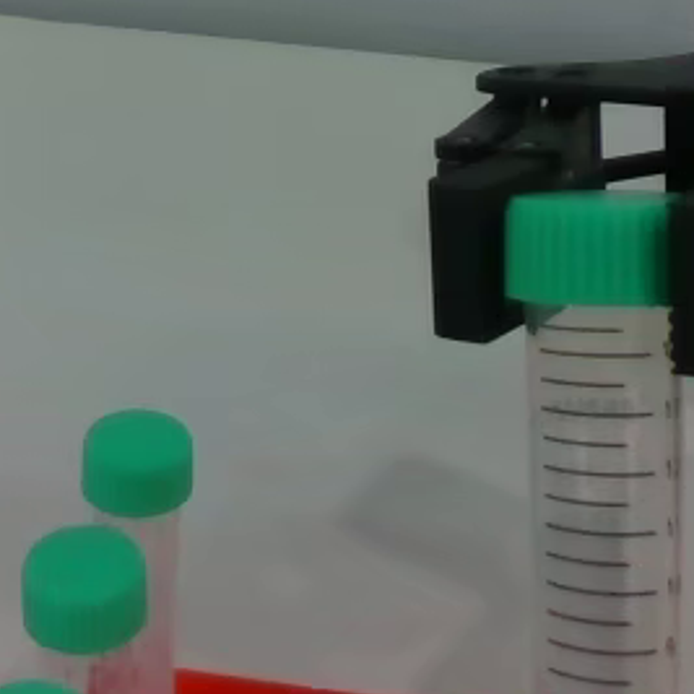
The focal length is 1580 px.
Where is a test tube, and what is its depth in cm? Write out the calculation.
Pixel: (81, 575)
Endpoints: (40, 648), (133, 648)
Apparent span = 133 − 40 = 93 px
True span ≈ 1.5 cm
Distance from the camera = focal length × true span / apparent span = 1580 × 1.5 / 93 = 25.5 cm
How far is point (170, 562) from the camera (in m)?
0.296
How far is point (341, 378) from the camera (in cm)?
53.0
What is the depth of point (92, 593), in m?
0.255
